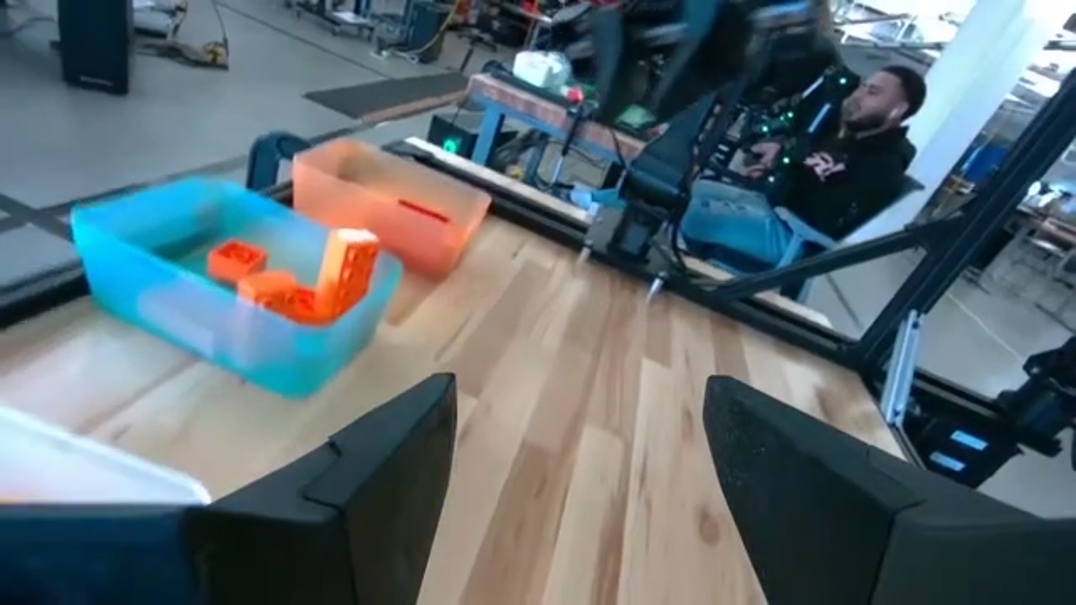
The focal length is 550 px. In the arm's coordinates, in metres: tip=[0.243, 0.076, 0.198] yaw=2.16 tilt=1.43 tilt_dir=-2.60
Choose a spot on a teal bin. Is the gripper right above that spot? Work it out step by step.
Teal bin: pixel (147, 236)
Spot straight below the gripper: below the image
Gap right in the image ≈ -0.263 m
Gap up in the image ≈ 0.291 m
Image right, in the arm's axes = (cos(yaw), sin(yaw)) = (cos(2.16), sin(2.16)) = (-0.556, 0.831)
Image up, in the arm's axes = (-sin(yaw), cos(yaw)) = (-0.831, -0.556)
Move = gap right × image right + gap up × image up = -0.263 × (-0.556, 0.831) + 0.291 × (-0.831, -0.556) = (-0.096, -0.380) m
Goal = tip + move = (0.243, 0.076) + (-0.096, -0.380) = (0.147, -0.304) m
Distance to move = √((-0.096)² + (-0.380)²) = 0.392 m
Lined up (within 0.02 m)? 0.392 ≥ 0.02, so no
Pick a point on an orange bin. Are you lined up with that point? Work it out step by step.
Orange bin: pixel (431, 220)
Spot straight below the gripper: below the image
Gap right in the image ≈ -0.075 m
Gap up in the image ≈ 0.412 m
Image right, in the arm's axes = (cos(yaw), sin(yaw)) = (cos(2.16), sin(2.16)) = (-0.556, 0.831)
Image up, in the arm's axes = (-sin(yaw), cos(yaw)) = (-0.831, -0.556)
Move = gap right × image right + gap up × image up = -0.075 × (-0.556, 0.831) + 0.412 × (-0.831, -0.556) = (-0.301, -0.291) m
Goal = tip + move = (0.243, 0.076) + (-0.301, -0.291) = (-0.058, -0.215) m
Distance to move = √((-0.301)² + (-0.291)²) = 0.419 m
Lined up (within 0.02 m)? 0.419 ≥ 0.02, so no
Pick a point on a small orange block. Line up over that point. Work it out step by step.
Small orange block: pixel (237, 257)
Spot straight below the gripper: below the image
Gap right in the image ≈ -0.207 m
Gap up in the image ≈ 0.316 m
Image right, in the arm's axes = (cos(yaw), sin(yaw)) = (cos(2.16), sin(2.16)) = (-0.556, 0.831)
Image up, in the arm's axes = (-sin(yaw), cos(yaw)) = (-0.831, -0.556)
Move = gap right × image right + gap up × image up = -0.207 × (-0.556, 0.831) + 0.316 × (-0.831, -0.556) = (-0.148, -0.348) m
Goal = tip + move = (0.243, 0.076) + (-0.148, -0.348) = (0.095, -0.272) m
Distance to move = √((-0.148)² + (-0.348)²) = 0.378 m
Lined up before the move (within 0.02 m)? 0.378 ≥ 0.02, so no
